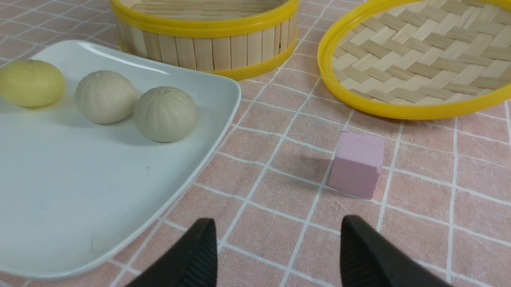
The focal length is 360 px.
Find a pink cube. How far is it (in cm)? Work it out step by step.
Location: (357, 166)
Endpoints: (350, 194), (365, 134)
Span in the image = √((365 − 350)² + (194 − 134)²) = 62 px
Real span ≈ 4.8 cm
Distance = focal length × real span / span in the image = 360 × 4.8 / 62 = 27.9 cm
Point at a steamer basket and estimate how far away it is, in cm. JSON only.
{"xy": [228, 38], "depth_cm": 37.0}
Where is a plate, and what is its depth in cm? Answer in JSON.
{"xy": [93, 180], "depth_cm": 28.6}
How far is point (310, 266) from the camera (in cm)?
23.8
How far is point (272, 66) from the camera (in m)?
0.420
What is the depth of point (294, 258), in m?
0.242
